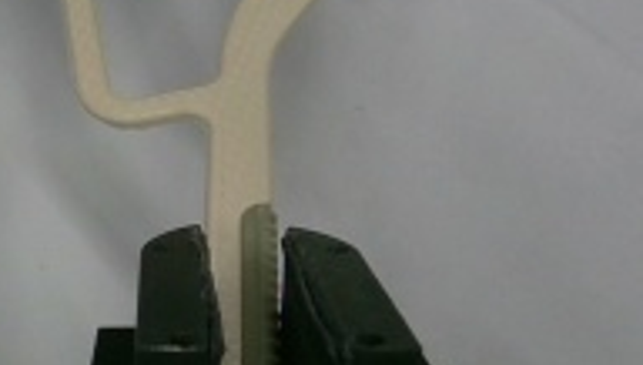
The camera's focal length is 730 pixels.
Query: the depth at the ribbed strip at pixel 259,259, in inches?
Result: approximately 3.8 inches
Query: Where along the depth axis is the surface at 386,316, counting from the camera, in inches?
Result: approximately 3.1 inches
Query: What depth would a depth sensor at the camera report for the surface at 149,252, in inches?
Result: approximately 3.6 inches
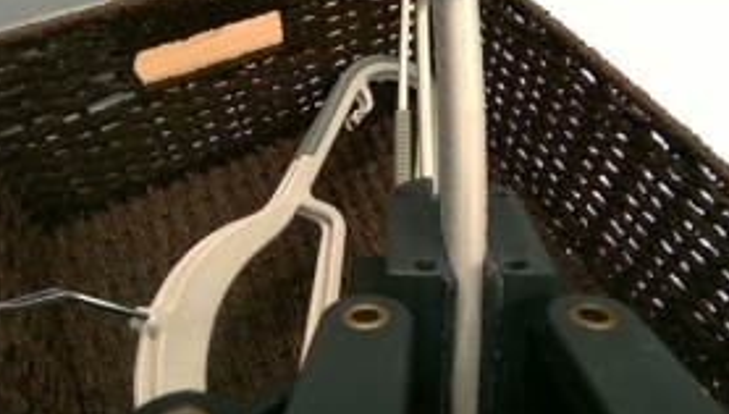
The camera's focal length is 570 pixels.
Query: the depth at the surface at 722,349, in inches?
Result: approximately 9.2 inches
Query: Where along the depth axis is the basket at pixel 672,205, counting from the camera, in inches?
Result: approximately 8.9 inches
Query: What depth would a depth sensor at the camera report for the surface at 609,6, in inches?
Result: approximately 18.2 inches
